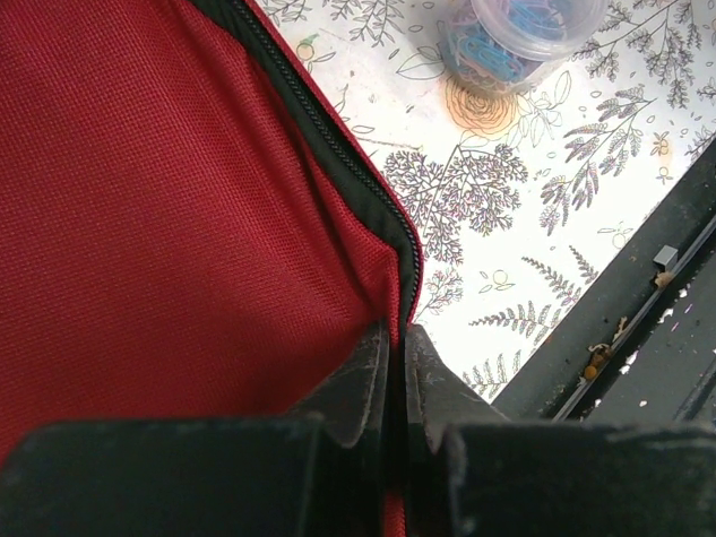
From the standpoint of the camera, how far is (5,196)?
154mm

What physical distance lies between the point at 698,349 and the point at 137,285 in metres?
0.268

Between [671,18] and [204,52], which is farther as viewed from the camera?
[671,18]

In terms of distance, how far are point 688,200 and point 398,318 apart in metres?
0.238

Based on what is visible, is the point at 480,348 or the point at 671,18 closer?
the point at 480,348

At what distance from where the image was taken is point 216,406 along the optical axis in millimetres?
161

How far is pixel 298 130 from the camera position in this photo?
0.165 metres

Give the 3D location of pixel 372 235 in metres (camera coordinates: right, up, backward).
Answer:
(0.005, 0.011, -0.157)

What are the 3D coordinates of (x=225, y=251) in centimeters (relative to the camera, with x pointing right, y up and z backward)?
(-4.2, 0.5, -16.2)

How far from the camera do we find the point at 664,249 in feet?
0.875

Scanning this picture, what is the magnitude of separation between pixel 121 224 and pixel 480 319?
0.500 ft

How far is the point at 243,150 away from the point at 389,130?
0.087 metres

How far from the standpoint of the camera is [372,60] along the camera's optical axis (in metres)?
0.233

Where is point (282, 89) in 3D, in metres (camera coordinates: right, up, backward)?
(-0.025, 0.059, -0.164)

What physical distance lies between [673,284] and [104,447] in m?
0.291

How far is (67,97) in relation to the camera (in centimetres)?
15.9

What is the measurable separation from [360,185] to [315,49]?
0.106 meters

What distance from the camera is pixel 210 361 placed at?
0.525 ft

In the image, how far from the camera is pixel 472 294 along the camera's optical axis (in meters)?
0.227

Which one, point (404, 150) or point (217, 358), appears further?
point (404, 150)

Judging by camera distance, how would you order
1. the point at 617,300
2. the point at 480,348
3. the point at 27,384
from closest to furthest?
the point at 27,384 < the point at 480,348 < the point at 617,300

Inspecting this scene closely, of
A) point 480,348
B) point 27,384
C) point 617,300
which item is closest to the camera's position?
point 27,384

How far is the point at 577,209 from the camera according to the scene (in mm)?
243
